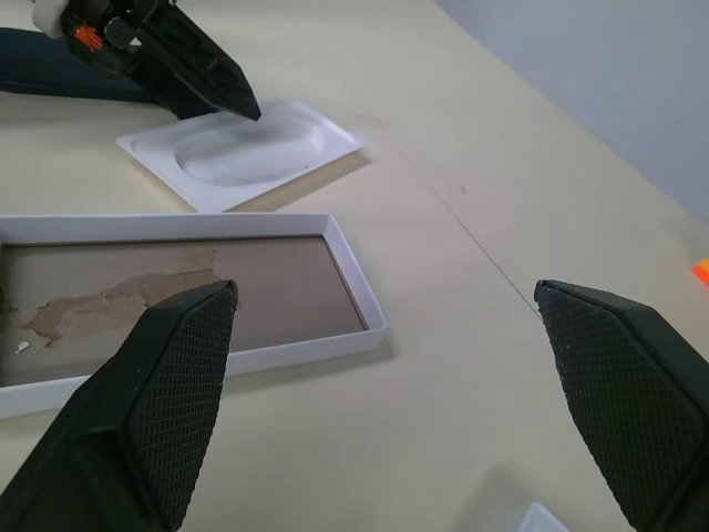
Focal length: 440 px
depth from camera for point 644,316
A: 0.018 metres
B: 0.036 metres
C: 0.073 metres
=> C
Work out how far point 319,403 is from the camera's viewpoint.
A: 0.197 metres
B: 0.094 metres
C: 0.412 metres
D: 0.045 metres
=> A
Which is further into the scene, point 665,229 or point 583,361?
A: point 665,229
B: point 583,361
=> A
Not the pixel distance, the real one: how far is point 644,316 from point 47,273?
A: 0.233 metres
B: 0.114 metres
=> A
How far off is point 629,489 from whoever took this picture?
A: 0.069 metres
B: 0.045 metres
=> A
